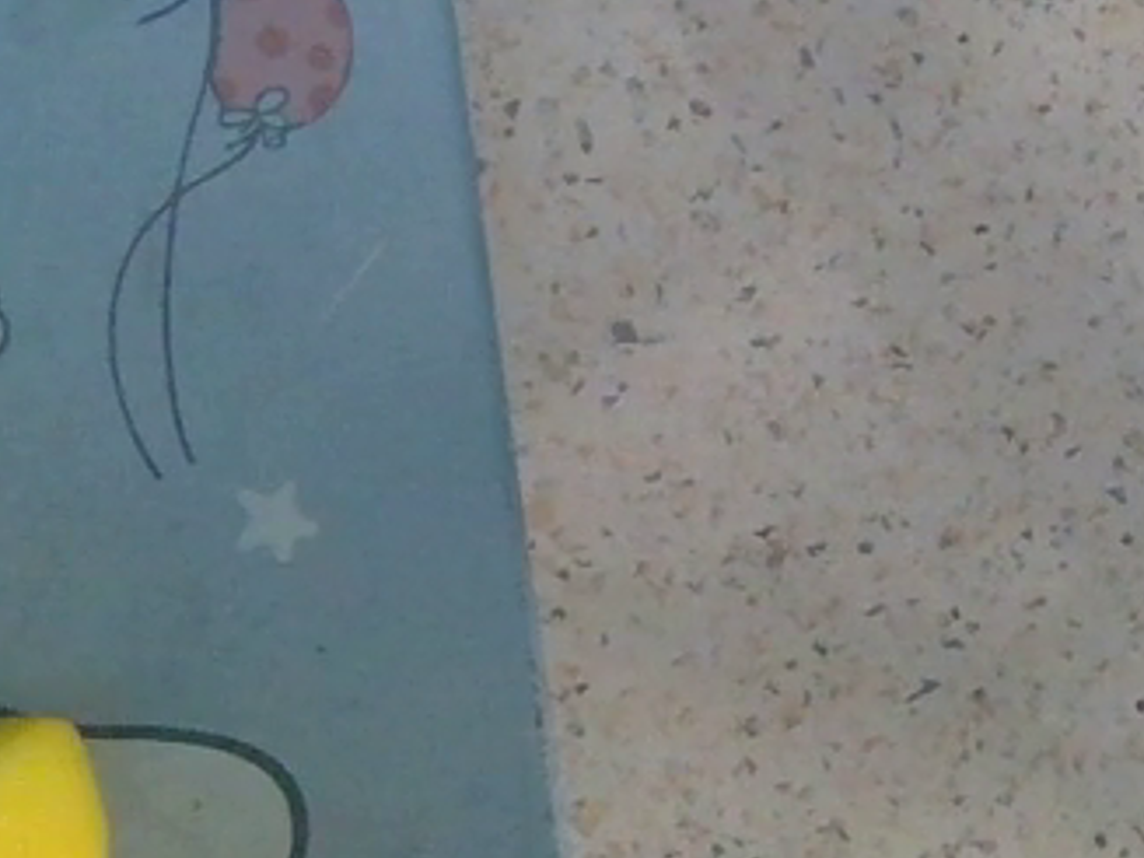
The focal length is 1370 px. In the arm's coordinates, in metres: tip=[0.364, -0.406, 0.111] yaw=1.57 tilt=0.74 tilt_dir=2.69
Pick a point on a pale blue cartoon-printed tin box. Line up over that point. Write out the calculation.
Pale blue cartoon-printed tin box: pixel (47, 334)
Where the gripper would land: (507, 672)
Gap right in the picture: about -0.049 m
Gap up in the picture: about 0.032 m
Picture right, in the arm's axes = (cos(yaw), sin(yaw)) = (cos(1.57), sin(1.57)) = (0.001, 1.000)
Picture up, in the arm's axes = (-sin(yaw), cos(yaw)) = (-1.000, 0.001)
Move = gap right * picture right + gap up * picture up = -0.049 * (0.001, 1.000) + 0.032 * (-1.000, 0.001) = (-0.032, -0.049) m
New position = tip + move = (0.364, -0.406) + (-0.032, -0.049) = (0.332, -0.455) m
Distance to move = sqrt((-0.032)^2 + (-0.049)^2) = 0.059 m
Lined up already (within 0.02 m)? 0.059 >= 0.02, so no
